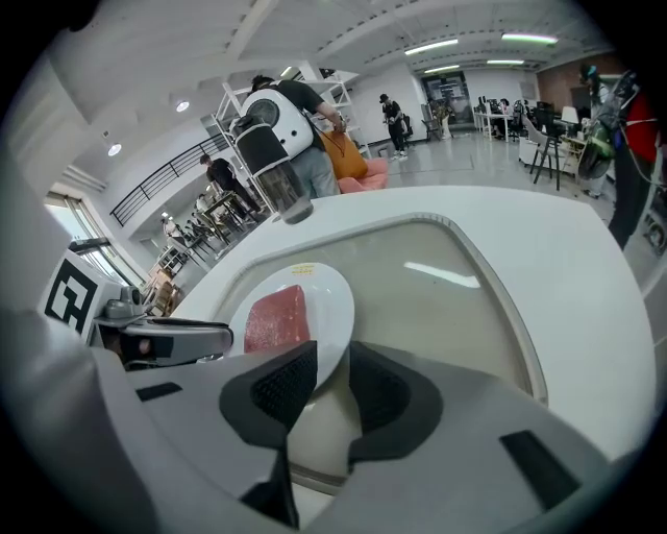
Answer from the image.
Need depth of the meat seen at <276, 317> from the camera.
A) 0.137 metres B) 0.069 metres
A)
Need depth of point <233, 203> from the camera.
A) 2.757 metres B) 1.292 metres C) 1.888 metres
A)
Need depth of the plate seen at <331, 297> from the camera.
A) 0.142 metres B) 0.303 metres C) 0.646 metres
A)
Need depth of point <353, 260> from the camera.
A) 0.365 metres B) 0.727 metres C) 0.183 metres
C)
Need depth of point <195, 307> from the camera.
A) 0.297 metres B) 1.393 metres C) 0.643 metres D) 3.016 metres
A)
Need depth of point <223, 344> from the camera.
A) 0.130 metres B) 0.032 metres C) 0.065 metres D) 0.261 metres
A)
